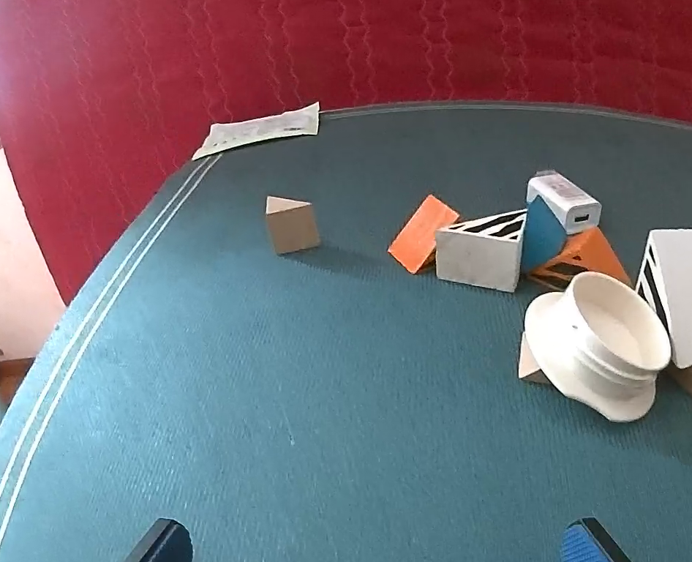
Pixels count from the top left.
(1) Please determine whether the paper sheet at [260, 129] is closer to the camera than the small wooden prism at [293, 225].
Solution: no
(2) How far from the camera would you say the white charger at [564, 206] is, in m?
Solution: 0.239 m
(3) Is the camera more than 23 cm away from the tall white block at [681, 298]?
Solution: no
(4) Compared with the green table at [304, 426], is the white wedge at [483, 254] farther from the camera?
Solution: yes
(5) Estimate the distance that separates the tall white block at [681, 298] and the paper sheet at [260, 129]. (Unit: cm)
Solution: 50.6 cm
